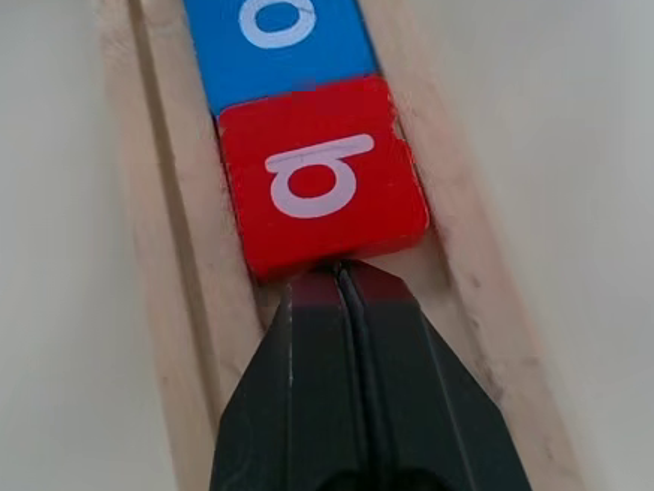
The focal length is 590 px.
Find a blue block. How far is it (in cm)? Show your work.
Pixel: (277, 29)
Endpoints: (196, 48), (355, 2)
Size in the image = sqrt((355 - 196)^2 + (48 - 2)^2) = 166 px
Actual size: about 3.0 cm
Depth = focal length * actual size / size in the image = 590 * 3.0 / 166 = 10.7 cm
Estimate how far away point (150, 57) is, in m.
0.11
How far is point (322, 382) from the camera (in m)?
0.06
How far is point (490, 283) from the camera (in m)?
0.10
